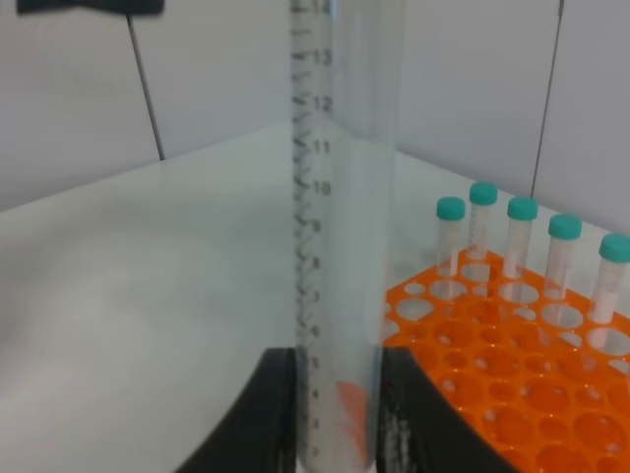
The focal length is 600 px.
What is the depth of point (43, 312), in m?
0.559
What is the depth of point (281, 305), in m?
0.551
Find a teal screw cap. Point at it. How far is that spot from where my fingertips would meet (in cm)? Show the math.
Where the fingertips would meet: at (329, 386), depth ≈ 12.0 cm
Teal screw cap: at (451, 207), depth ≈ 46.4 cm
Forward = object depth - fingertip depth = 46.4 - 12.0 = 34.4 cm
Right of the fingertips ≈ 10.1 cm
Down from the fingertips ≈ -5.3 cm
Straight-line distance = sqrt(forward^2 + right^2 + down^2) = sqrt(34.4^2 + 10.1^2 + (-5.3)^2) = 36.2 cm
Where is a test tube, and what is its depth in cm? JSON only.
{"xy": [565, 227], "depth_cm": 42.9}
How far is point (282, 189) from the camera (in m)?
0.756
